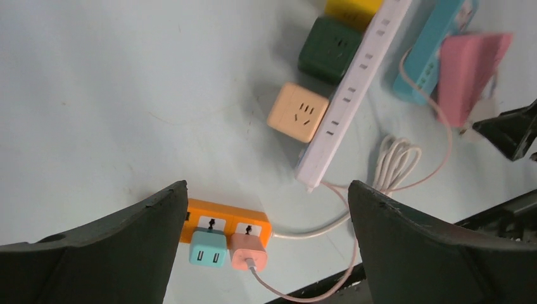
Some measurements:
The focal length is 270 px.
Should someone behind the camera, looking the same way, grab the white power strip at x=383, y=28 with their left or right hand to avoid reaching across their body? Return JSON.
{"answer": "right"}
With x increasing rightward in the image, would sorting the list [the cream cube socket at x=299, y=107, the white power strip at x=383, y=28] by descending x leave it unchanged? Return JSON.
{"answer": "no"}
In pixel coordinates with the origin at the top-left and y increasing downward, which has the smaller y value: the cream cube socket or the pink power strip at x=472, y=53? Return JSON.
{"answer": "the pink power strip"}
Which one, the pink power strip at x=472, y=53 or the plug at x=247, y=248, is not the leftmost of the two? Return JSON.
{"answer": "the pink power strip"}
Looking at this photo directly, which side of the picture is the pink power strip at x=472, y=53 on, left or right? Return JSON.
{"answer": "right"}
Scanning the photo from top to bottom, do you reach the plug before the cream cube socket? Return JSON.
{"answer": "no"}
